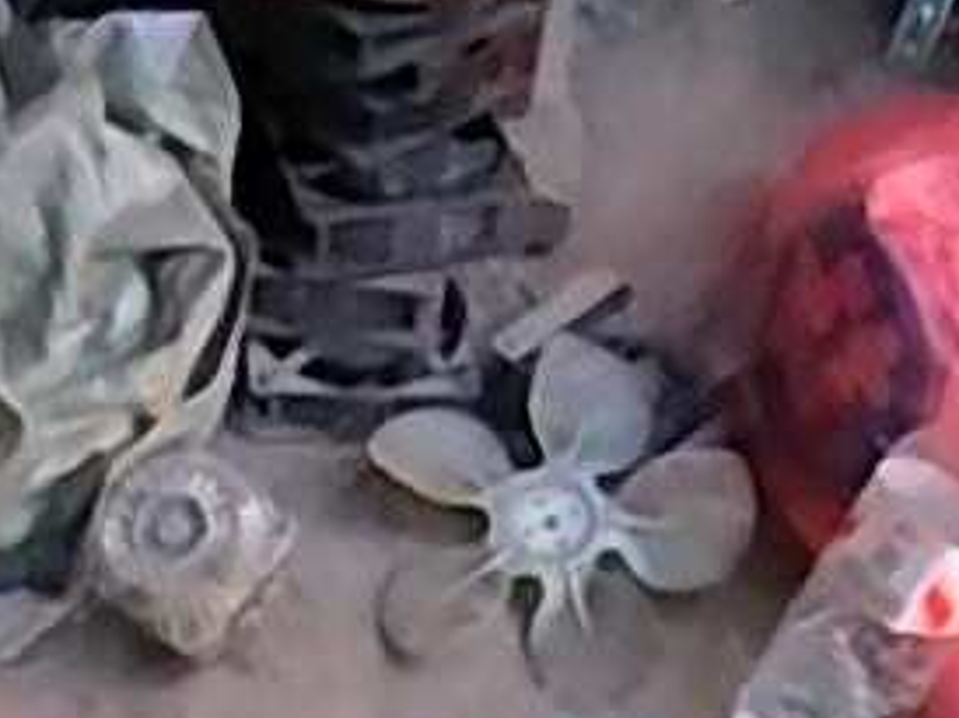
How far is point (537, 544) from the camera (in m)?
1.101
